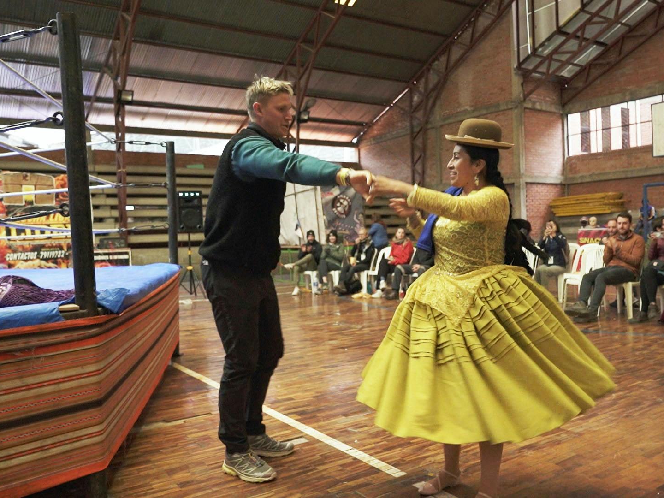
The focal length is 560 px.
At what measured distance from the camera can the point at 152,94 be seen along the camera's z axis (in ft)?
46.4

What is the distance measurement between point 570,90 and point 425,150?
4222 millimetres

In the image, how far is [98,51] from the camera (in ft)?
40.9

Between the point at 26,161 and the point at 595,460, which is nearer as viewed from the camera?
the point at 595,460

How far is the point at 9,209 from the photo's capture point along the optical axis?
1157 centimetres

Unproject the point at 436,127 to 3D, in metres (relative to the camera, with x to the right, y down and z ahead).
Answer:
(3.05, -3.52, 16.27)

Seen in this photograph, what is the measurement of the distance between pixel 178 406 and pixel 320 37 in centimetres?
1210

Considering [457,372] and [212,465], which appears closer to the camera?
[457,372]

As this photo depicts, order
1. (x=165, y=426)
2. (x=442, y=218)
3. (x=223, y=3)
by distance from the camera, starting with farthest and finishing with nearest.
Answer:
1. (x=223, y=3)
2. (x=165, y=426)
3. (x=442, y=218)

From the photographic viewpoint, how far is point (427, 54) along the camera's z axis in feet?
51.6

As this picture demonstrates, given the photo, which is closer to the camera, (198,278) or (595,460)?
(595,460)

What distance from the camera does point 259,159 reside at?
1.94m

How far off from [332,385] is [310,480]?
1452 millimetres

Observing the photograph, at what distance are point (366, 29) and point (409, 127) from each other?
376 cm

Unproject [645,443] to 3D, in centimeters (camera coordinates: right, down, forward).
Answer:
(137, 85, 242)

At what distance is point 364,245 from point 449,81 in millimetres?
8357

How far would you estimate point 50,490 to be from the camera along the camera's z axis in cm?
215

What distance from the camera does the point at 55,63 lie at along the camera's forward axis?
1228 cm

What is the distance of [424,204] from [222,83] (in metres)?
13.6

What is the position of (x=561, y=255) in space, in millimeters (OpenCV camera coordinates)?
(3040, 88, 7333)

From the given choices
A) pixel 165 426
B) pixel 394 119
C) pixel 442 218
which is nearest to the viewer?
pixel 442 218

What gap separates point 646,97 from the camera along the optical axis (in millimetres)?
13029

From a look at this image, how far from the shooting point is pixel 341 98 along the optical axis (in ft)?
53.7
